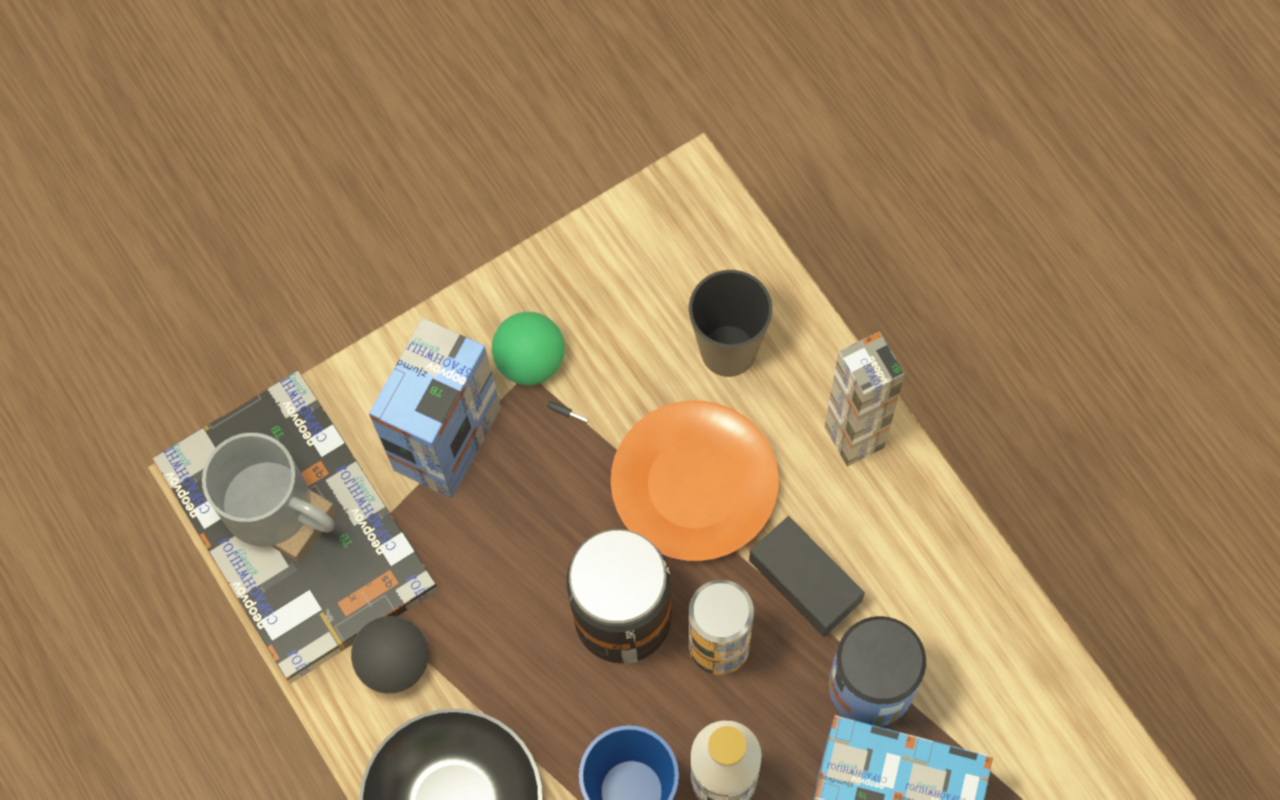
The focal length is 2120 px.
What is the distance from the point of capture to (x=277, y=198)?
2.721m

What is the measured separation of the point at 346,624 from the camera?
1850 mm

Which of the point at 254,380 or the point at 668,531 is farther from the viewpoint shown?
the point at 254,380

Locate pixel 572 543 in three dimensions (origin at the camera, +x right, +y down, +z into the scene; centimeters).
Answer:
(-6.0, 12.8, 189.3)

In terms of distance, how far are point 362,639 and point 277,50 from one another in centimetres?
120.9

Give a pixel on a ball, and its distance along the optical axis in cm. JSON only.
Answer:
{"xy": [528, 348], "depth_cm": 188.7}

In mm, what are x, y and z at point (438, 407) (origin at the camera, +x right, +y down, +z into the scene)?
(-168, 6, 1767)

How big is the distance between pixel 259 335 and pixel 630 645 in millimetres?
1031

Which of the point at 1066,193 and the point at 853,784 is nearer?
the point at 853,784

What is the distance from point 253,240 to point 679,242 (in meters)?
0.890

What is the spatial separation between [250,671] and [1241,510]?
120.1 cm

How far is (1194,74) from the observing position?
2.749 metres

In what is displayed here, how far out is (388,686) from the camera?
5.929 feet

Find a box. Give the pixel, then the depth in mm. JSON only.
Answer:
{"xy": [806, 576], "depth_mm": 1842}

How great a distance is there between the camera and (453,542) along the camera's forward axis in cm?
189.6

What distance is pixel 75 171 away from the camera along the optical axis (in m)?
2.740

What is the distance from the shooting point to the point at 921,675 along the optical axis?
1738 millimetres

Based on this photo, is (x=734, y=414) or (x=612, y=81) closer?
(x=734, y=414)

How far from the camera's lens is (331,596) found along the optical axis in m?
1.859
